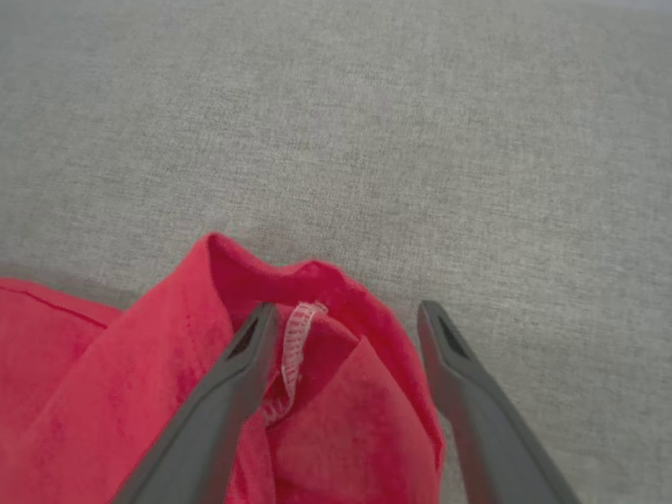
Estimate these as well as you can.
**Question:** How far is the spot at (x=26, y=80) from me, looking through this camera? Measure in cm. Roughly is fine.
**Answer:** 18 centimetres

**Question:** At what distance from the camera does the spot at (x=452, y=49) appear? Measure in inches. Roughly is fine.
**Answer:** 7 inches

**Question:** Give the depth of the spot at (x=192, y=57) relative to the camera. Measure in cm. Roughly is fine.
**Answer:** 17 centimetres

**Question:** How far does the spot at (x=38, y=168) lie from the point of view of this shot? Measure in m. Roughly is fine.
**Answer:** 0.16 metres

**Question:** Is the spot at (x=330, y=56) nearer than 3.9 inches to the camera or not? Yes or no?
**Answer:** No

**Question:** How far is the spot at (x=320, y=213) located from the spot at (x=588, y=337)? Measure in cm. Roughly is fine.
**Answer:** 11 centimetres

